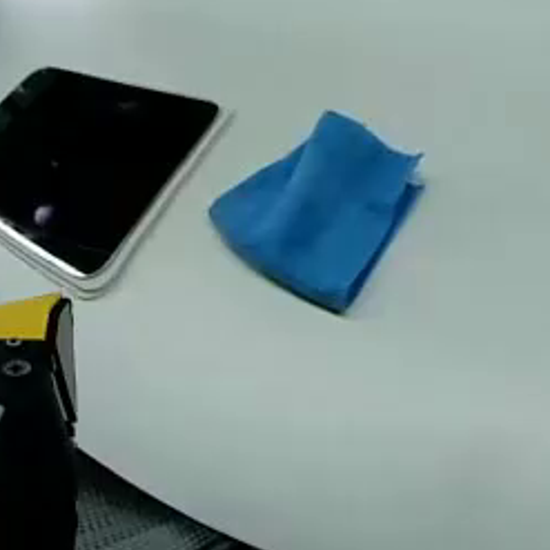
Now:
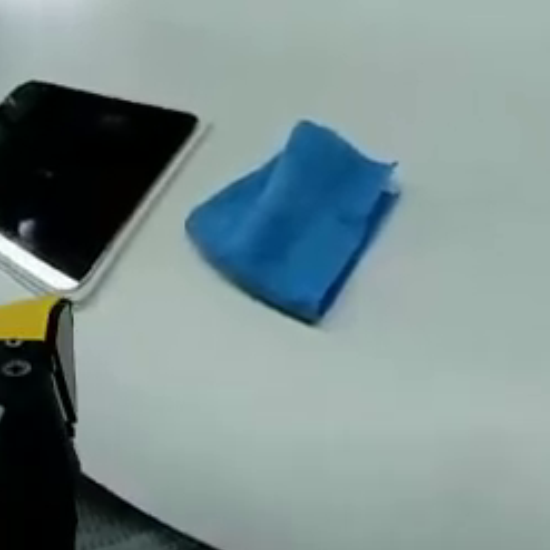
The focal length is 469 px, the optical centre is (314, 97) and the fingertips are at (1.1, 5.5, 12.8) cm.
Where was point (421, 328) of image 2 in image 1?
[445, 319]
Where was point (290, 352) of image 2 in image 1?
[310, 344]
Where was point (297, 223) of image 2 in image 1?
[325, 212]
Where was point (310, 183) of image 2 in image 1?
[336, 173]
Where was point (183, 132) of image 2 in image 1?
[205, 120]
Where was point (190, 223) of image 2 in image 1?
[214, 211]
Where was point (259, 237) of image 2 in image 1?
[289, 223]
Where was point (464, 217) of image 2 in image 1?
[485, 209]
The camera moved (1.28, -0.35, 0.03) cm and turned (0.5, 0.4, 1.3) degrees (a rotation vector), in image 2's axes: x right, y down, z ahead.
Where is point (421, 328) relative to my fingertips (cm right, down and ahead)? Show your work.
Match in image 1: (445, 319)
Lens distortion: too large to triangulate
Depth ≈ 19.3 cm
Right of the camera ≈ 4.9 cm
Down from the camera ≈ 10.7 cm
From the fingertips = (right, down, depth) − fingertips = (4.9, 10.7, 19.3) − (1.1, 5.5, 12.8) = (3.8, 5.2, 6.5) cm
If I closed now, would that point be between the fingertips? no
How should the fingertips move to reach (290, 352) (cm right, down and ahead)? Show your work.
Match in image 1: (310, 344)
Lens distortion: too large to triangulate
Depth ≈ 19.1 cm
Right of the camera ≈ -1.1 cm
Down from the camera ≈ 11.7 cm
From the fingertips = (right, down, depth) − fingertips = (-1.1, 11.7, 19.1) − (1.1, 5.5, 12.8) = (-2.2, 6.2, 6.3) cm
If I closed now, would that point be between the fingertips? no
